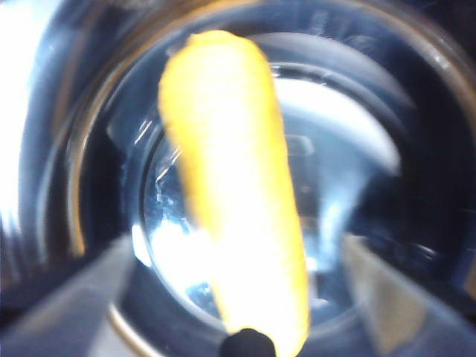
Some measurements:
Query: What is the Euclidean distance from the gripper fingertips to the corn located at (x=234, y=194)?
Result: I estimate 27 mm.
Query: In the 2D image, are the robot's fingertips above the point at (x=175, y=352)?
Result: Yes.
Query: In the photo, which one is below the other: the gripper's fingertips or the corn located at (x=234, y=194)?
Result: In the photo, the gripper's fingertips are below the corn located at (x=234, y=194).
